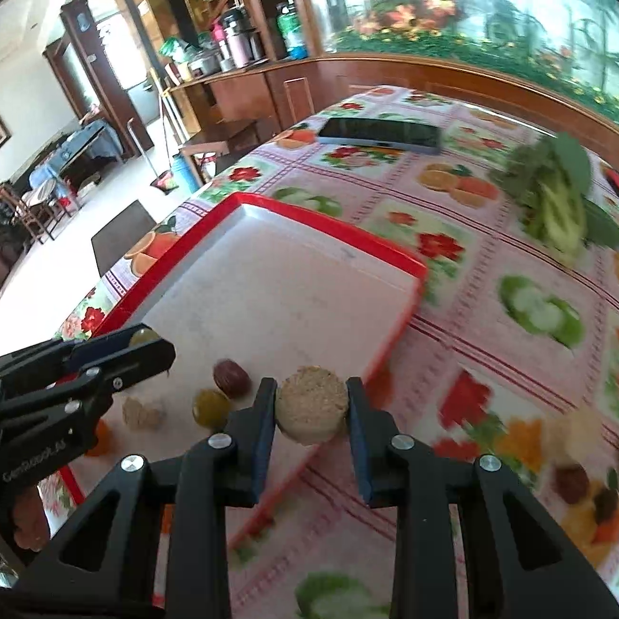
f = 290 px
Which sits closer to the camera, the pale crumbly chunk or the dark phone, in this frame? the pale crumbly chunk
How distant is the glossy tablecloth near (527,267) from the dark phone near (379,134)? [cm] 24.9 centimetres
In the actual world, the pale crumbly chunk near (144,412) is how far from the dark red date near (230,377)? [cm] 6.7 centimetres
